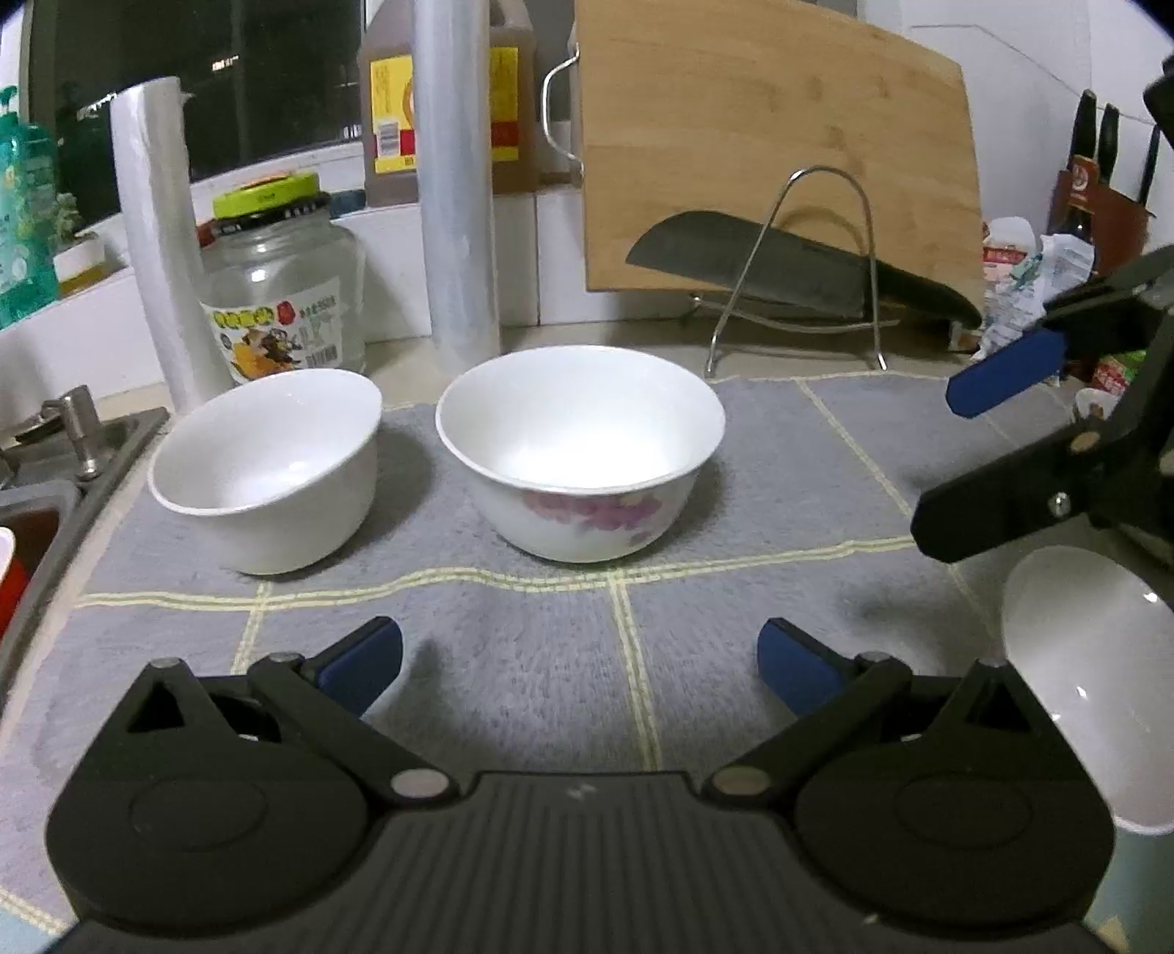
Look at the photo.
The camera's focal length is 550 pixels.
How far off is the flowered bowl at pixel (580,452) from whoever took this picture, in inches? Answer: Estimated at 10.0in.
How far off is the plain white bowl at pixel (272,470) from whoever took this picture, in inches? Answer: Estimated at 9.4in.
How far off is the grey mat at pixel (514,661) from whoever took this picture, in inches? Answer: Estimated at 6.9in.
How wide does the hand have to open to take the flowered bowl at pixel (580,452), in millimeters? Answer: Somewhere near 88mm.
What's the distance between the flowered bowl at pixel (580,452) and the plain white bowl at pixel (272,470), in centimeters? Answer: Just about 15.2cm.
